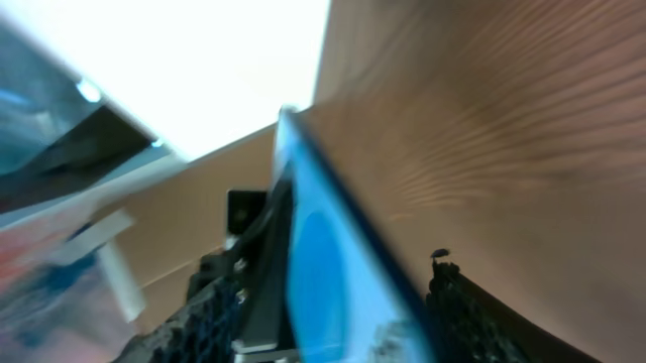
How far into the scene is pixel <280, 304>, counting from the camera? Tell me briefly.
Roughly 14.8 cm from the viewpoint.

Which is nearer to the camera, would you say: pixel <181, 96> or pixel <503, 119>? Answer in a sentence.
Pixel <503, 119> is in front.

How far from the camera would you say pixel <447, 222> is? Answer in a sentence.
It's 46.9 cm away.

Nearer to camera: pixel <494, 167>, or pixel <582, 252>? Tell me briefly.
Going with pixel <582, 252>.

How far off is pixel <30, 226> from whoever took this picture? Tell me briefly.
Depth: 70.6 cm.

